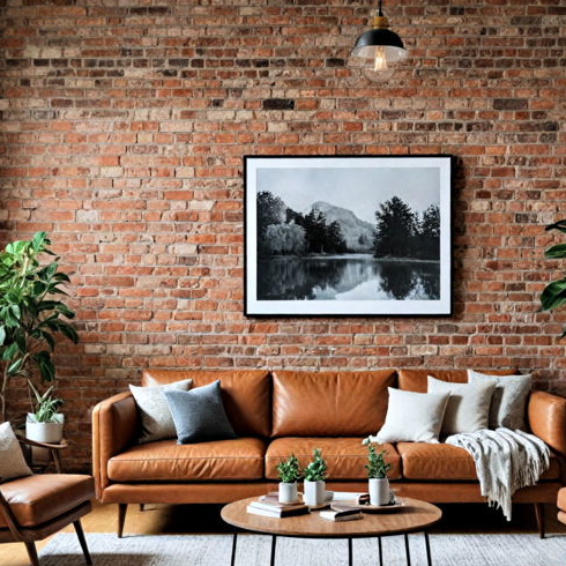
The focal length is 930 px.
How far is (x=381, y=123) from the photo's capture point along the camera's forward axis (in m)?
6.60

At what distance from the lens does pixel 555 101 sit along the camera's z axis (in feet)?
21.5

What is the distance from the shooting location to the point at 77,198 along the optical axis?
670 centimetres

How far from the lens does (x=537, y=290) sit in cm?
653

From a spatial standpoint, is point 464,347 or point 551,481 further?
point 464,347

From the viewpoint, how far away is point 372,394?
6.14 metres

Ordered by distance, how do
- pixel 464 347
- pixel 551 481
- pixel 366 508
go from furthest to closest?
pixel 464 347, pixel 551 481, pixel 366 508

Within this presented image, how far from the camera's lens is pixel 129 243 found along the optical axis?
21.9 feet

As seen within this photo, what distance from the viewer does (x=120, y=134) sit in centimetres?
669

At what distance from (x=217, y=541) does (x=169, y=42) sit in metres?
3.48

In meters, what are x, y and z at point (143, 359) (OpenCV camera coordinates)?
(-0.99, 0.55, 6.66)

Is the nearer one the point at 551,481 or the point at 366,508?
the point at 366,508

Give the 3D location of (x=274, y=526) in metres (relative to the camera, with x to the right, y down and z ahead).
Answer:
(-0.04, 1.04, 4.00)

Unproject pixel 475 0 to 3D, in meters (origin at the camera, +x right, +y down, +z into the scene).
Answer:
(1.36, -2.00, 6.60)

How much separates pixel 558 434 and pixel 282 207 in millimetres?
2462

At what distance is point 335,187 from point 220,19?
145 centimetres

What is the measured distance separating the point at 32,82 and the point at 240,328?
230cm

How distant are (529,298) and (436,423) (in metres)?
1.35

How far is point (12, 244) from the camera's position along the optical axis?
6.27 metres

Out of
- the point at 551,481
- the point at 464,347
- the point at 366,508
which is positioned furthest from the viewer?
the point at 464,347

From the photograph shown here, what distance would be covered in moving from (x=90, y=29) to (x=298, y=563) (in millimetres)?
4035

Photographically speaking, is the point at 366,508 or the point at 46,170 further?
the point at 46,170

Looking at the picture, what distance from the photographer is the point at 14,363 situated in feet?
20.5
